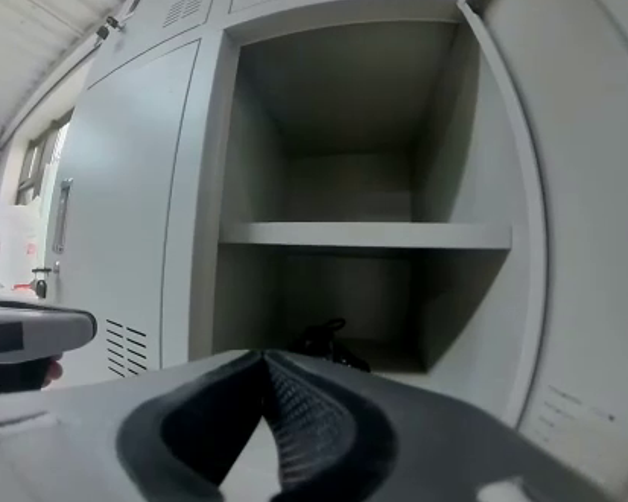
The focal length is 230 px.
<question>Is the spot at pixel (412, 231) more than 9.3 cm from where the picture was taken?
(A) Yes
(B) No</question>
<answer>A</answer>
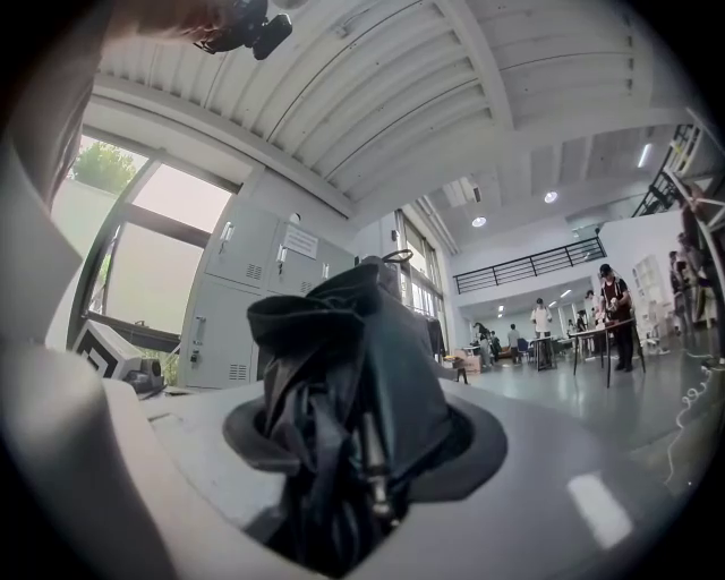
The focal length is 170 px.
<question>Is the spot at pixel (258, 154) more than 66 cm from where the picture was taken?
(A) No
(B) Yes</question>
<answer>B</answer>
